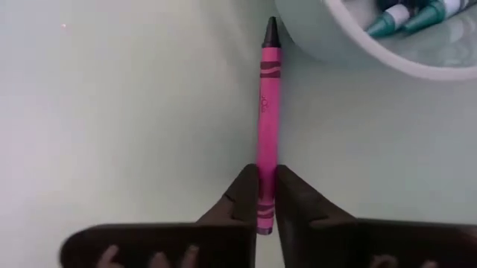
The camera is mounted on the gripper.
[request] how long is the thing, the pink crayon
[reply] 83 millimetres
